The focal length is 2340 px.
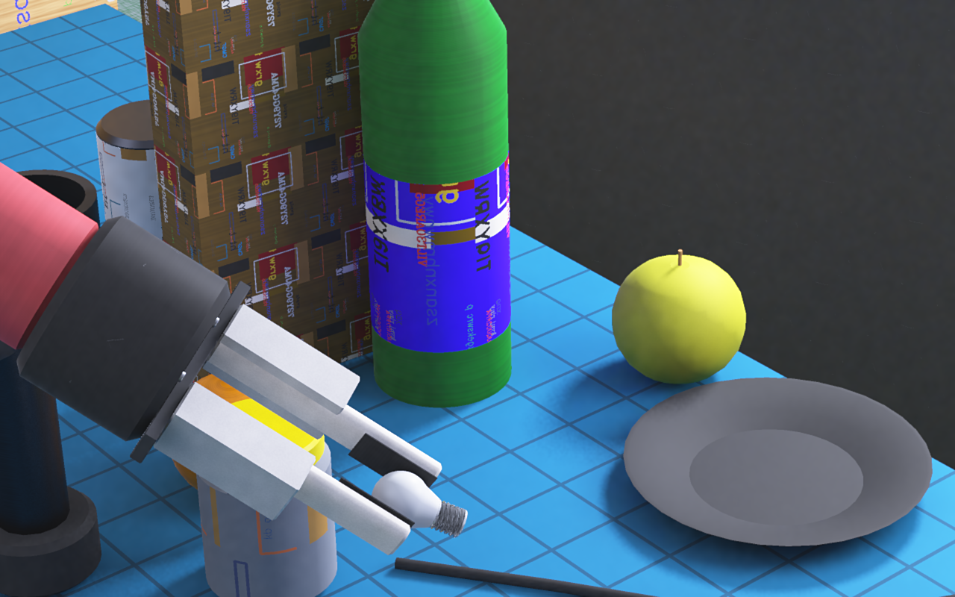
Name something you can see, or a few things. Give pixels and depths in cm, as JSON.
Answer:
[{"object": "plate", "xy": [777, 461], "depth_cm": 139.0}]

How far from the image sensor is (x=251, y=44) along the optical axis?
4.492 feet

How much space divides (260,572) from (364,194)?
298 millimetres

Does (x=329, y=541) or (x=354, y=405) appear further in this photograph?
(x=354, y=405)

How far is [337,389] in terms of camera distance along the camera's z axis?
1042 mm

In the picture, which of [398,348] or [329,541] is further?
[398,348]

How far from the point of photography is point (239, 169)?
1400mm

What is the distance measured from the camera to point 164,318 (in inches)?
39.12

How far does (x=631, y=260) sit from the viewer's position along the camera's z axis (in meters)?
2.016

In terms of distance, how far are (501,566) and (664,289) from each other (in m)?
0.224

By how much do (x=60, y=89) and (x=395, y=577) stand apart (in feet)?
2.408

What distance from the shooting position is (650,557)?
131.5 cm

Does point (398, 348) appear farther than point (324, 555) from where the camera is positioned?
Yes

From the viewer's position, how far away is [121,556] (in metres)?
1.326

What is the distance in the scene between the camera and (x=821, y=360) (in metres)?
1.861

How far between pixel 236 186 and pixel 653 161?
61.9 cm

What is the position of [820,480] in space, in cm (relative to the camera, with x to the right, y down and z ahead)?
(20.1, 10.6, 137.2)

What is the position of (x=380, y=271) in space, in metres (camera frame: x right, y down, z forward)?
(-0.059, -0.017, 1.430)
